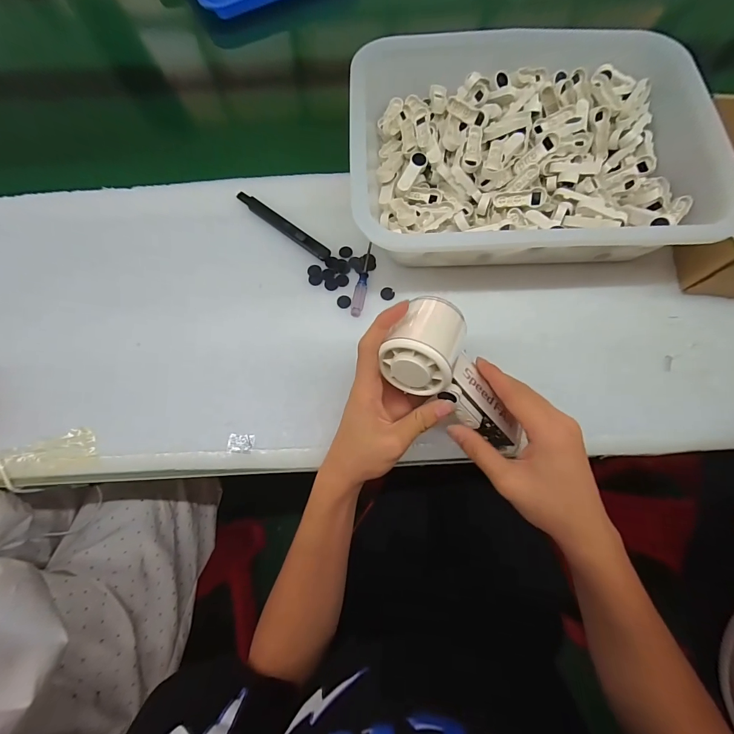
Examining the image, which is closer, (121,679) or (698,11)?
(121,679)

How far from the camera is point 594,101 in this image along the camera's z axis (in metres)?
0.395

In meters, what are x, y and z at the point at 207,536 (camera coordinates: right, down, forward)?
(-0.271, 0.287, 0.603)

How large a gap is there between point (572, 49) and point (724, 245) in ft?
0.916

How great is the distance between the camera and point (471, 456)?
0.918ft

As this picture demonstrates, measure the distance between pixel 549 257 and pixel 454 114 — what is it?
192 mm

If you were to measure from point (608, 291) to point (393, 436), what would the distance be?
300 mm

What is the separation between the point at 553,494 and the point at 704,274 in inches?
11.74

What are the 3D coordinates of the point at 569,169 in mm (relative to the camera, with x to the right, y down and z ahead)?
(204, -199, 359)

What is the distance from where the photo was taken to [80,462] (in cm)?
33.3

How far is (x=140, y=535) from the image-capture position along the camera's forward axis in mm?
472

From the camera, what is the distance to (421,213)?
0.365 metres

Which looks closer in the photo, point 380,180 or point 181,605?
point 380,180

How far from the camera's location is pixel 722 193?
0.326m

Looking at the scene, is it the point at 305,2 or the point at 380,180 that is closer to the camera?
the point at 380,180

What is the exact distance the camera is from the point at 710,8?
65.3 centimetres

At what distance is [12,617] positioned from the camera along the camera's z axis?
11.55 inches

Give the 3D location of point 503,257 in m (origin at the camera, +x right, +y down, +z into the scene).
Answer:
(0.139, -0.112, 0.365)

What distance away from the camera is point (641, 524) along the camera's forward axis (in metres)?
0.799

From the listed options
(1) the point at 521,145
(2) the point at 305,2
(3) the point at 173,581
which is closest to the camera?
(1) the point at 521,145

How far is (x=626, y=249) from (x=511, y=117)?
184 mm

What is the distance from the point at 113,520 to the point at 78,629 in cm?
11.5

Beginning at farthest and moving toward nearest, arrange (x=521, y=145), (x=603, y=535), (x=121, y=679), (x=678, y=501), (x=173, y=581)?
1. (x=678, y=501)
2. (x=173, y=581)
3. (x=121, y=679)
4. (x=521, y=145)
5. (x=603, y=535)
